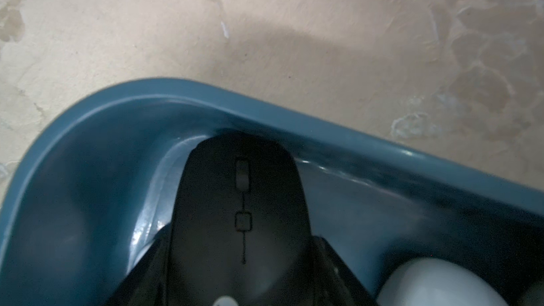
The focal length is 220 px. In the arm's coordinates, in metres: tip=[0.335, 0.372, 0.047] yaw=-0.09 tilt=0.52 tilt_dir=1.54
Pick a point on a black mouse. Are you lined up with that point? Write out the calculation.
Black mouse: at (237, 190)
Spot straight below the gripper: (242, 252)
Error right in the picture ≈ -0.002 m
Error up in the picture ≈ 0.027 m
Picture right, in the arm's axes = (cos(yaw), sin(yaw)) = (cos(-0.09), sin(-0.09)) = (0.996, -0.090)
Picture up, in the arm's axes = (-sin(yaw), cos(yaw)) = (0.090, 0.996)
Move = error right × picture right + error up × picture up = -0.002 × (0.996, -0.090) + 0.027 × (0.090, 0.996) = (0.000, 0.027) m
Target = tip + move = (0.335, 0.372) + (0.000, 0.027) = (0.335, 0.399) m
Length of the move = √(0.000² + 0.027²) = 0.027 m
Lined up (within 0.02 m)? 0.027 ≥ 0.02, so no
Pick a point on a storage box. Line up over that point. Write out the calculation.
Storage box: at (64, 169)
Spot straight below the gripper: (242, 252)
Error right in the picture ≈ -0.061 m
Error up in the picture ≈ 0.035 m
Picture right, in the arm's axes = (cos(yaw), sin(yaw)) = (cos(-0.09), sin(-0.09)) = (0.996, -0.090)
Picture up, in the arm's axes = (-sin(yaw), cos(yaw)) = (0.090, 0.996)
Move = error right × picture right + error up × picture up = -0.061 × (0.996, -0.090) + 0.035 × (0.090, 0.996) = (-0.058, 0.040) m
Target = tip + move = (0.335, 0.372) + (-0.058, 0.040) = (0.277, 0.412) m
Length of the move = √((-0.058)² + 0.040²) = 0.070 m
Lined up before the move (within 0.02 m)? 0.070 ≥ 0.02, so no
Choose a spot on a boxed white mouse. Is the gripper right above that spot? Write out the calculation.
Boxed white mouse: at (436, 289)
Spot straight below the gripper: (242, 252)
Error right in the picture ≈ 0.087 m
Error up in the picture ≈ -0.017 m
Picture right, in the arm's axes = (cos(yaw), sin(yaw)) = (cos(-0.09), sin(-0.09)) = (0.996, -0.090)
Picture up, in the arm's axes = (-sin(yaw), cos(yaw)) = (0.090, 0.996)
Move = error right × picture right + error up × picture up = 0.087 × (0.996, -0.090) + (-0.017) × (0.090, 0.996) = (0.085, -0.025) m
Target = tip + move = (0.335, 0.372) + (0.085, -0.025) = (0.420, 0.347) m
Length of the move = √(0.085² + (-0.025)²) = 0.089 m
Lined up (within 0.02 m)? 0.089 ≥ 0.02, so no
